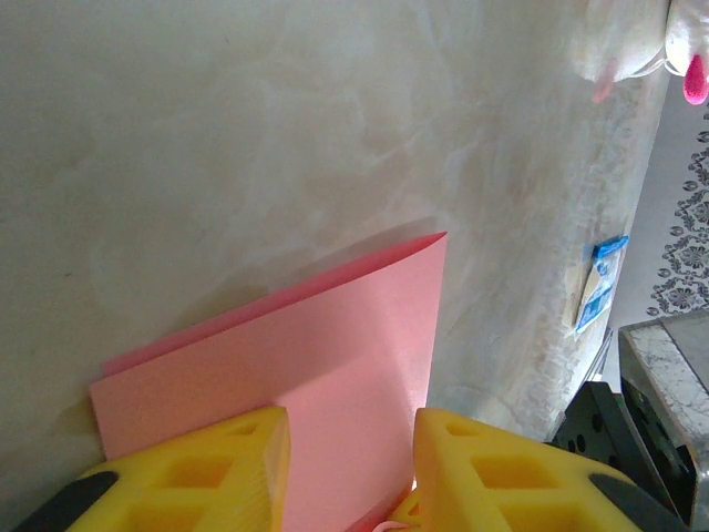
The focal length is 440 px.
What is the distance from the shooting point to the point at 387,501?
6.12 inches

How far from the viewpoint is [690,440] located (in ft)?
0.316

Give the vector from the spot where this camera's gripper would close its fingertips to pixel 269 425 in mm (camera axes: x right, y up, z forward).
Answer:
(-15, 5, -13)

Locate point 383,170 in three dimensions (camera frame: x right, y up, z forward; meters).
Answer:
(0.009, 0.024, 0.106)

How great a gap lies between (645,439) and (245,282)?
0.501 feet

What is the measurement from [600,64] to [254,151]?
241 mm

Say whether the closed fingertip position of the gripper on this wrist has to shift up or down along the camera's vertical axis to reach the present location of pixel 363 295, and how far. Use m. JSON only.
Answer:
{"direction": "up", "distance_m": 0.028}

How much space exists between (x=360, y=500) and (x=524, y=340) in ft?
0.514

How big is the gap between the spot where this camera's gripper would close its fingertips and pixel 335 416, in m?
0.022

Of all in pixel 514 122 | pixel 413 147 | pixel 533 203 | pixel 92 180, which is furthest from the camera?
pixel 533 203

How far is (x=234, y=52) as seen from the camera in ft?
0.222

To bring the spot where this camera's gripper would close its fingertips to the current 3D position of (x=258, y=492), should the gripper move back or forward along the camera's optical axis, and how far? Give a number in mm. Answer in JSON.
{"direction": "back", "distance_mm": 26}

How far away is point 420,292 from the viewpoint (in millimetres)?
134

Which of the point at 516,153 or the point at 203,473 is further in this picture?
the point at 516,153

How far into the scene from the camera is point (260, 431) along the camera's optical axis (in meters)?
0.078

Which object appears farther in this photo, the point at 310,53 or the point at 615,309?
the point at 615,309

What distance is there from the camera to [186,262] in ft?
0.232

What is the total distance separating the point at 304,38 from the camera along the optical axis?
0.077 m

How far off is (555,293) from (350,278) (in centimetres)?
23.0

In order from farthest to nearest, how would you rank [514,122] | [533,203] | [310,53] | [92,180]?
[533,203] → [514,122] → [310,53] → [92,180]

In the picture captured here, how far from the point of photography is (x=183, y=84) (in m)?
0.063

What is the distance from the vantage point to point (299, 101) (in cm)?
8.0

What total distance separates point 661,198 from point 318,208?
2.081 feet

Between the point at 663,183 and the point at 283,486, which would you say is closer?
the point at 283,486

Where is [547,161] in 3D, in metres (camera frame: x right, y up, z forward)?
(0.095, 0.051, 0.205)

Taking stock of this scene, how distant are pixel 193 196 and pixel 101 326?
23mm

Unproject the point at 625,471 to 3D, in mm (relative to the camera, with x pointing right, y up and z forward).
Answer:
(92, -67, 142)
